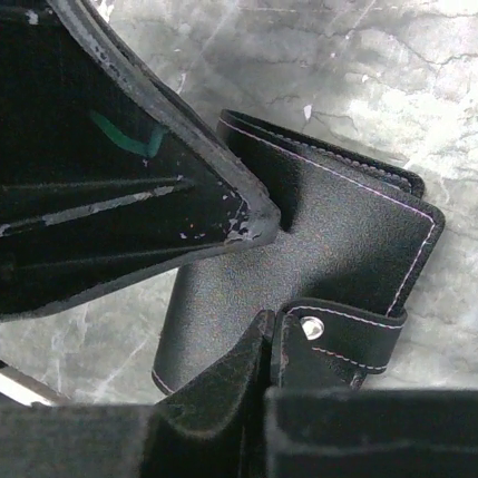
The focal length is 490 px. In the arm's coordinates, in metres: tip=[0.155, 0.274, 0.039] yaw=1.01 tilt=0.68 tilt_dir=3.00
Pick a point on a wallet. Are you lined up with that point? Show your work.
Wallet: at (335, 272)
Going straight down, the gripper lands at: (294, 310)
Offset right in the picture: about 0.015 m
Offset up in the picture: about 0.014 m
Picture right, in the arm's axes = (cos(yaw), sin(yaw)) = (cos(1.01), sin(1.01)) = (0.532, 0.847)
Picture up, in the arm's axes = (-sin(yaw), cos(yaw)) = (-0.847, 0.532)
Move = offset right * picture right + offset up * picture up = 0.015 * (0.532, 0.847) + 0.014 * (-0.847, 0.532) = (-0.004, 0.020) m
New position = tip + move = (0.155, 0.274) + (-0.004, 0.020) = (0.151, 0.294) m
Distance to move = sqrt((-0.004)^2 + 0.020^2) = 0.02040 m
Lined up (within 0.02 m)? 0.02040 >= 0.02, so no
